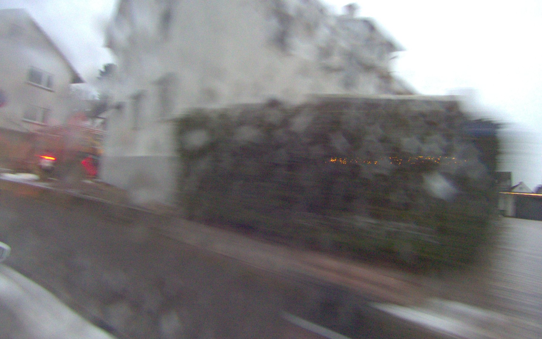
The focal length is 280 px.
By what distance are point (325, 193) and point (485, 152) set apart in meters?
2.07

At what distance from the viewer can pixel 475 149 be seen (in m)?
3.69

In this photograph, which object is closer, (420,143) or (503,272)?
(420,143)

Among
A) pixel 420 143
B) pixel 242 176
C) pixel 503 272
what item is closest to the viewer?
pixel 420 143

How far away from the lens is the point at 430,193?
3271 mm

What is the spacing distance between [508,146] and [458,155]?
1044mm

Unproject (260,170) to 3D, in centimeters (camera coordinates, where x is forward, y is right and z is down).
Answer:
(442, -19, -10)

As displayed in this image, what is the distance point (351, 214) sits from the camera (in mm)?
3759

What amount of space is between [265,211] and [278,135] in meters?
1.16

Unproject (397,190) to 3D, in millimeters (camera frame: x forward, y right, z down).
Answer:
(3605, 1627, 169)

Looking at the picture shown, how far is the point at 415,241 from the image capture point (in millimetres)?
3580

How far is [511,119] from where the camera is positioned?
11.0ft

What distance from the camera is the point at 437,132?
132 inches

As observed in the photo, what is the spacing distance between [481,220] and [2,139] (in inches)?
1145

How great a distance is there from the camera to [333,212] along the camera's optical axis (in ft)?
13.6

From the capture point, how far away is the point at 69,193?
710 cm

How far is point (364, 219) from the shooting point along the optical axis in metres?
3.70

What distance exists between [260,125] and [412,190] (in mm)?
2325

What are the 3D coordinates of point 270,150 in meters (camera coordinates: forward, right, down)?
(4.32, -0.02, -0.40)

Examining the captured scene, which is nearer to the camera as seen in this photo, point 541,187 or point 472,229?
point 472,229

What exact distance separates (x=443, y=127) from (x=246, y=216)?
2.94 m

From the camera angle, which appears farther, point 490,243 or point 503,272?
point 503,272

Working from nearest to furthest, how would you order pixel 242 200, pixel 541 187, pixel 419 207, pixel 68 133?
pixel 419 207, pixel 242 200, pixel 68 133, pixel 541 187
